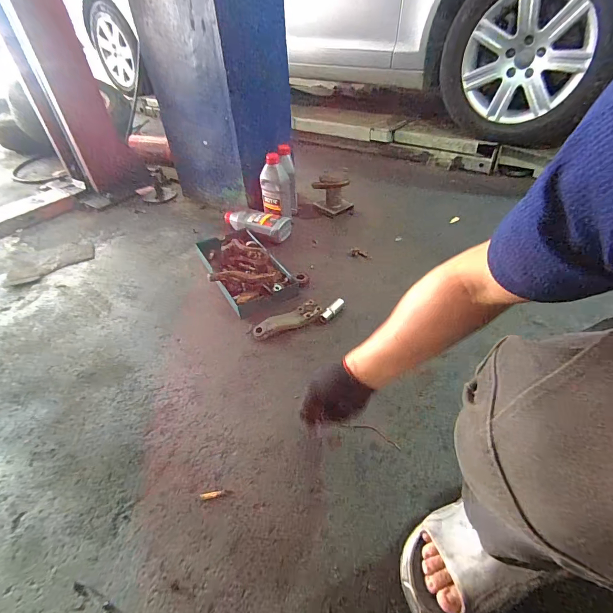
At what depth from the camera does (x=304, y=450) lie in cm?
64.8

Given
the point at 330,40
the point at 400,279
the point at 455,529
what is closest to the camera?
the point at 455,529

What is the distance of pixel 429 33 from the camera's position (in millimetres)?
1481

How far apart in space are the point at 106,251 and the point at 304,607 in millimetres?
1206

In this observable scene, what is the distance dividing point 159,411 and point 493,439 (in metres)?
0.684

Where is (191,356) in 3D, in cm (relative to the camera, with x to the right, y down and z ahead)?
(-27.7, 12.1, 83.3)

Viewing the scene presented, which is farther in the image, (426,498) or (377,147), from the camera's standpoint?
(377,147)

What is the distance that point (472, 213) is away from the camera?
49.45 inches

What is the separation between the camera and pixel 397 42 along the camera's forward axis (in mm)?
1553

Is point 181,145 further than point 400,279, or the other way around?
point 181,145

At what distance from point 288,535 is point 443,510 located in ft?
0.807

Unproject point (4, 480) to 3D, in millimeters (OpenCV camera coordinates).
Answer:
(-561, 324, 642)

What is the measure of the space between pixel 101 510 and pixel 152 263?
770 millimetres

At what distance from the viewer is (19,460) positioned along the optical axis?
0.671 metres

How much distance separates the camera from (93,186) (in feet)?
5.229

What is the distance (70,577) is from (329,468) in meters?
0.428

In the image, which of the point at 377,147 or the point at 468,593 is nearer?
the point at 468,593

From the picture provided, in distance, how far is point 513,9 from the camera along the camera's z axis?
1293 mm

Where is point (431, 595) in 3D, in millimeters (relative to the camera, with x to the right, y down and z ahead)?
(163, 378, 452)

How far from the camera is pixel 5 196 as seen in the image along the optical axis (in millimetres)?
1753

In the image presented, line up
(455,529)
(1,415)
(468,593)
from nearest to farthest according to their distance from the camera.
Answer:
(468,593), (455,529), (1,415)

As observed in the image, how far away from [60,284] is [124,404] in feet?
1.967

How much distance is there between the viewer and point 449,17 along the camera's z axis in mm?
1412
